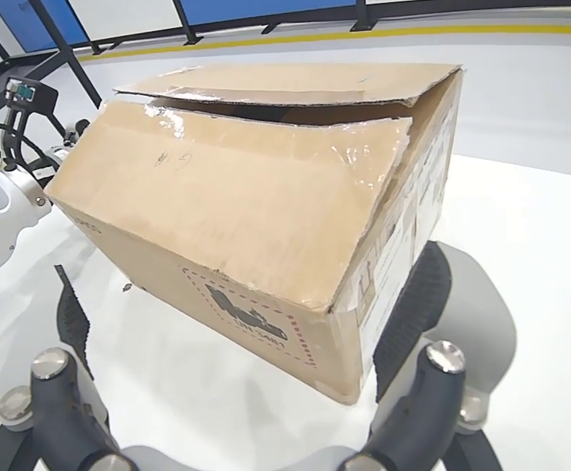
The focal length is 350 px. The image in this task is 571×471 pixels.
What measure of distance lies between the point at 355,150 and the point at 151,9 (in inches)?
135.84

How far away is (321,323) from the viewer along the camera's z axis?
183 mm

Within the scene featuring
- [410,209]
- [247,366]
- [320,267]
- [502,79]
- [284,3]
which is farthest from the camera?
[284,3]

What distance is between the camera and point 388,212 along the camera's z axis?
0.206 metres

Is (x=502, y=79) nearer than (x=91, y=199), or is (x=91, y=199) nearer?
(x=91, y=199)

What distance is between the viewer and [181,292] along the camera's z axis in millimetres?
304

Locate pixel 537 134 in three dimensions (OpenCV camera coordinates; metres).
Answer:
(0.936, -0.371, 1.314)

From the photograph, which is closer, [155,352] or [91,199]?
[91,199]

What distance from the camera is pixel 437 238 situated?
1.241ft

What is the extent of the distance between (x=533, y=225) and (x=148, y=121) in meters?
0.385

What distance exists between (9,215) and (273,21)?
2658 mm

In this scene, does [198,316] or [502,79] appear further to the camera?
[502,79]

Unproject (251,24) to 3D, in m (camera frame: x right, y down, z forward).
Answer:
(-0.259, -1.617, 2.607)

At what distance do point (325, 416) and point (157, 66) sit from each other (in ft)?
9.786

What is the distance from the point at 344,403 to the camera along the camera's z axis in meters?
0.294

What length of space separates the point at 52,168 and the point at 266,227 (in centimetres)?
37.3

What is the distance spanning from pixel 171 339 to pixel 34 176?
267mm

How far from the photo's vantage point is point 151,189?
255 mm

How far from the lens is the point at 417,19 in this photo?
2158 millimetres

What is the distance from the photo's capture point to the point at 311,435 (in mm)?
288

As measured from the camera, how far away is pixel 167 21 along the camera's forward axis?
2871mm

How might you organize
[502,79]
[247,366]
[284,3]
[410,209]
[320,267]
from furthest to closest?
[284,3] > [502,79] > [247,366] > [410,209] > [320,267]

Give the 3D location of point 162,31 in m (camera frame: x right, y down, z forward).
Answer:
(-1.101, -1.827, 2.981)
